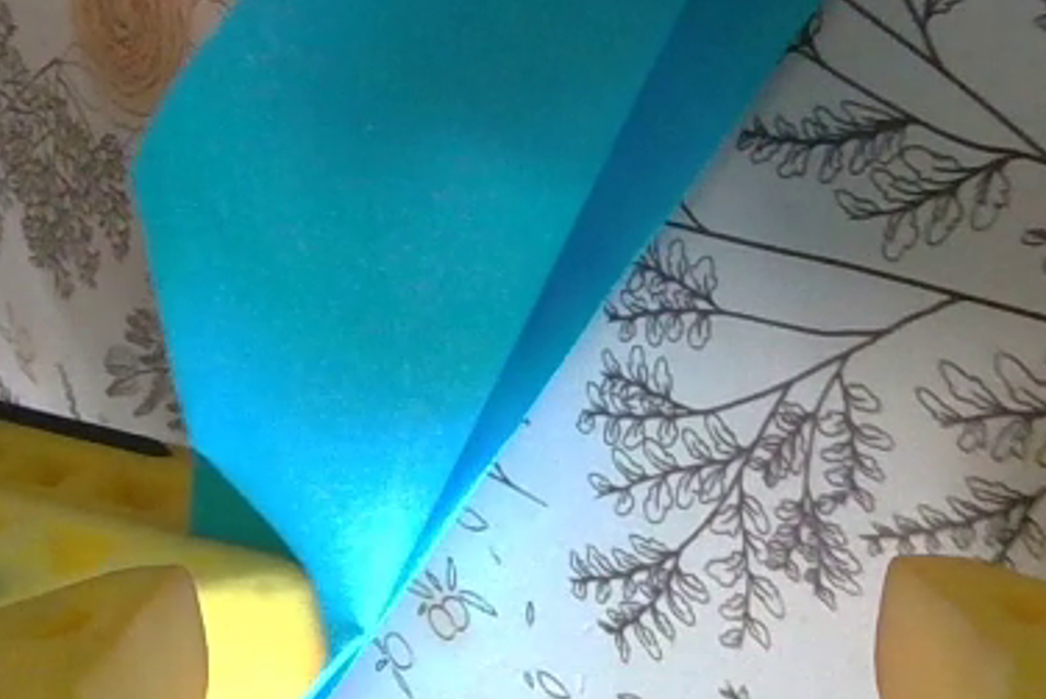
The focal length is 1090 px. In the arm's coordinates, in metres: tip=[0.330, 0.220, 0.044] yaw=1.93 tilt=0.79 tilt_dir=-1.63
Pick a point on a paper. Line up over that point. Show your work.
Paper: pixel (546, 9)
Going straight down, the gripper lands at: (739, 498)
Error right in the image ~ -0.011 m
Error up in the image ~ 0.052 m
Image right, in the arm's axes = (cos(yaw), sin(yaw)) = (cos(1.93), sin(1.93)) = (-0.352, 0.936)
Image up, in the arm's axes = (-sin(yaw), cos(yaw)) = (-0.936, -0.352)
Move = error right * image right + error up * image up = -0.011 * (-0.352, 0.936) + 0.052 * (-0.936, -0.352) = (-0.045, -0.029) m
Goal = tip + move = (0.330, 0.220) + (-0.045, -0.029) = (0.285, 0.191) m
Distance to move = sqrt((-0.045)**2 + (-0.029)**2) = 0.054 m
Already lined up (within 0.02 m)? 0.054 >= 0.02, so no
